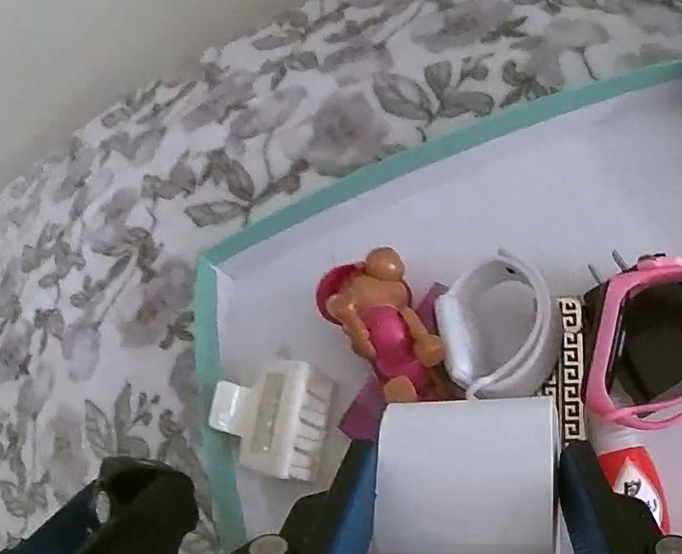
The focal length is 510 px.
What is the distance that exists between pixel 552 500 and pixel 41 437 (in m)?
0.384

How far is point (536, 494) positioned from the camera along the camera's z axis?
99 mm

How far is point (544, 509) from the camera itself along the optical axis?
0.098 meters

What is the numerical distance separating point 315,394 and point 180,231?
7.30 inches

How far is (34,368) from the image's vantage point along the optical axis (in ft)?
1.253

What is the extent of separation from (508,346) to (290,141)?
0.205 m

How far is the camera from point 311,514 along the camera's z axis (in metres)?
0.092

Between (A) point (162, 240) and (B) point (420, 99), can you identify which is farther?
(A) point (162, 240)

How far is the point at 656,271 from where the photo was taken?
148 mm

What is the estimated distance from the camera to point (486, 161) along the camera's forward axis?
0.837ft

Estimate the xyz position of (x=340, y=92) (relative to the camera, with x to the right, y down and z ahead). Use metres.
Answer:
(-0.005, -0.128, 0.340)

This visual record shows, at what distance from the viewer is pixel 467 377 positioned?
0.178 meters

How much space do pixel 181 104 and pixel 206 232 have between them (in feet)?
0.611

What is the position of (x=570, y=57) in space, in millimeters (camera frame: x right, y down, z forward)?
(135, -142, 273)

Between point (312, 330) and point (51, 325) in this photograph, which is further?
point (51, 325)

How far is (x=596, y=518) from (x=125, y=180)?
1.475 feet

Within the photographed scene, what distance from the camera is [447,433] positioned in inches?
4.39

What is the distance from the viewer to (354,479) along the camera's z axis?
0.336 feet

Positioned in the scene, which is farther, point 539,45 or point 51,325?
point 51,325

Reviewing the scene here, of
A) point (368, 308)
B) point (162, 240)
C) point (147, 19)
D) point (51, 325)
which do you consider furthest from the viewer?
point (147, 19)

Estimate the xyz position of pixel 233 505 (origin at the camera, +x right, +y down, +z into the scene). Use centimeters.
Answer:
(-5.4, 10.3, 21.6)

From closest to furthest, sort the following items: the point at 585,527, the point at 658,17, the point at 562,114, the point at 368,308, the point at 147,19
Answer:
the point at 585,527 < the point at 368,308 < the point at 562,114 < the point at 658,17 < the point at 147,19

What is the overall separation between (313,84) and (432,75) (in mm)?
99
